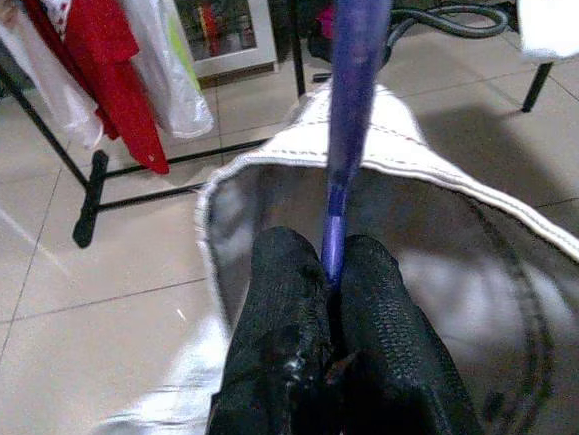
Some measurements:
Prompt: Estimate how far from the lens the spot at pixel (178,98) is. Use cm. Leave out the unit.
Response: 88.3

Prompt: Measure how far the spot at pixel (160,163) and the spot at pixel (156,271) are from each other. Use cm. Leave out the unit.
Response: 27.1

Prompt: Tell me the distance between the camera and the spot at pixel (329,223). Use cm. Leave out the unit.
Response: 8.6

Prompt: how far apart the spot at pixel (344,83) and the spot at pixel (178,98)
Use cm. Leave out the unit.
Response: 88.5

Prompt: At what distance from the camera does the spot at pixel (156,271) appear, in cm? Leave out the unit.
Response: 96.3

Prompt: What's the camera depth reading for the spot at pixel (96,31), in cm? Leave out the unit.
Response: 72.2

